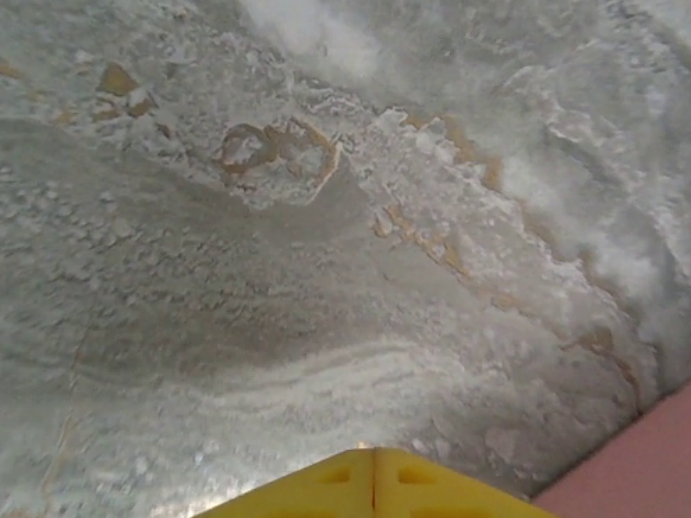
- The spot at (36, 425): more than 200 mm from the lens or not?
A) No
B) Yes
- A)
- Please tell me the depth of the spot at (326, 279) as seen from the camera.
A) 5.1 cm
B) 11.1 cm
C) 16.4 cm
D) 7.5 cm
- B)
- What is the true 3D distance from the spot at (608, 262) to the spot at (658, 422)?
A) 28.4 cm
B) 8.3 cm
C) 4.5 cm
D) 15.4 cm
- C)
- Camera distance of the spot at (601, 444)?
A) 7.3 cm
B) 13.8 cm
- B)
